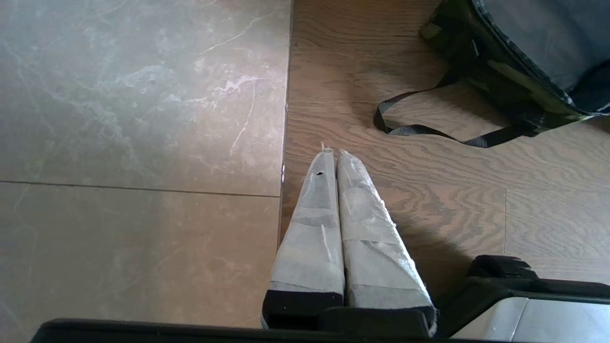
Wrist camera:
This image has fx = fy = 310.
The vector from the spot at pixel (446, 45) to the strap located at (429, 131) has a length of 15.7 cm.
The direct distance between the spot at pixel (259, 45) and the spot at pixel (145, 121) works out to 27.2 cm.
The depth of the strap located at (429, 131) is 59.8 cm.
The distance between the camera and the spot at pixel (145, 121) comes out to 60.3 cm.
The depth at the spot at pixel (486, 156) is 60.9 cm.
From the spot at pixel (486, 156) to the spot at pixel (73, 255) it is 84.4 cm.
